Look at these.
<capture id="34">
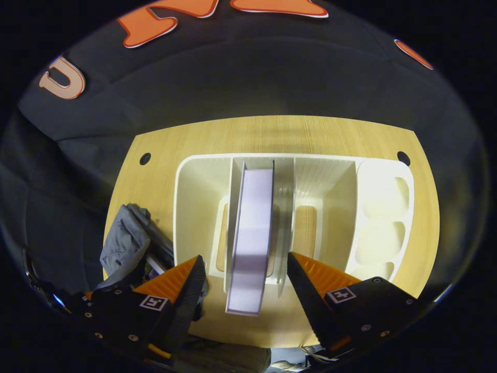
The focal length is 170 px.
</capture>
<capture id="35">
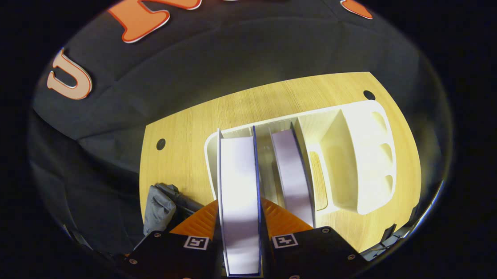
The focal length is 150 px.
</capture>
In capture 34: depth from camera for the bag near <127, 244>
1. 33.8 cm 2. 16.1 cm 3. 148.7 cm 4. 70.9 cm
1
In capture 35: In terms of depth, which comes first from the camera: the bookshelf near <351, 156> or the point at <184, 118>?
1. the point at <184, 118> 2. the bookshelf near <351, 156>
2
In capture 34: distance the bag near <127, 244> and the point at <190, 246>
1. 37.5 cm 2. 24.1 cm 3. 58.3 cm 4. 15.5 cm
2
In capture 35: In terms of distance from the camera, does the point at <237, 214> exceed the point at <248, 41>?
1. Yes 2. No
2
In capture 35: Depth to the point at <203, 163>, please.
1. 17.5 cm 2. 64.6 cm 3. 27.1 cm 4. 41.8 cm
4
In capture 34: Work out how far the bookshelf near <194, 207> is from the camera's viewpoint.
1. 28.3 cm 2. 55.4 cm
1
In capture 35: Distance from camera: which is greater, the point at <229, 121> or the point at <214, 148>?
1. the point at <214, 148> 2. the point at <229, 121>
2
